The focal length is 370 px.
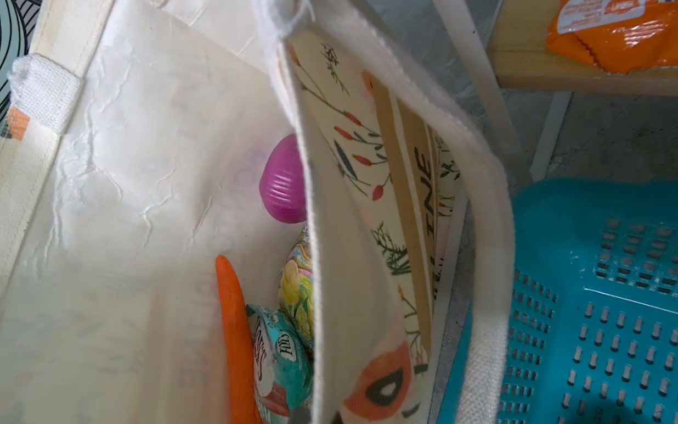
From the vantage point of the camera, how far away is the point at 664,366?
0.813 feet

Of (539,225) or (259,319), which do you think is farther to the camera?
(259,319)

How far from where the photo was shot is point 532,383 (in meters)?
0.264

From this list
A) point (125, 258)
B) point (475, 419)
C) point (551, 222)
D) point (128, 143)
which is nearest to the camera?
point (475, 419)

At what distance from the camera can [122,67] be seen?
222 millimetres

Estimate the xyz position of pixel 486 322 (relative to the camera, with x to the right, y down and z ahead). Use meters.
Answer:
(0.067, 0.048, 0.177)

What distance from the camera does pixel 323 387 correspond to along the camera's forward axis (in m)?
0.072

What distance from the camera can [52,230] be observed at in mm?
242

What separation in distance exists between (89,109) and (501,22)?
0.799ft

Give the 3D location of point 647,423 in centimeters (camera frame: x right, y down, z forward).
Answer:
(19.0, 12.4, 24.4)

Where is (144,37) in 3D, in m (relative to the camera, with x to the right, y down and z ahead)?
(-0.119, -0.100, 0.218)

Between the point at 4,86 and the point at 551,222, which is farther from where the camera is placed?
the point at 4,86

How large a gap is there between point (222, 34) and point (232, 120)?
6.8 centimetres

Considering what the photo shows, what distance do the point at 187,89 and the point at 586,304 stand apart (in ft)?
1.029

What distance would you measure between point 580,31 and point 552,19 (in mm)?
19

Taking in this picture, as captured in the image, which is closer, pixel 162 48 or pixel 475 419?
pixel 475 419

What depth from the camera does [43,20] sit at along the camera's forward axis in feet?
0.645

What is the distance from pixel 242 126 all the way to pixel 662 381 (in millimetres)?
329

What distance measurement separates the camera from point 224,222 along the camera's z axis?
0.316 m

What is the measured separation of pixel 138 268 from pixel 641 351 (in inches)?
14.14

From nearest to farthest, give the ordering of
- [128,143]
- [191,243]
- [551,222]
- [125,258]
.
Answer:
[551,222], [128,143], [125,258], [191,243]

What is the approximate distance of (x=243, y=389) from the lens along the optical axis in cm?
29.0

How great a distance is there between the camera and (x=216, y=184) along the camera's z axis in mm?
302
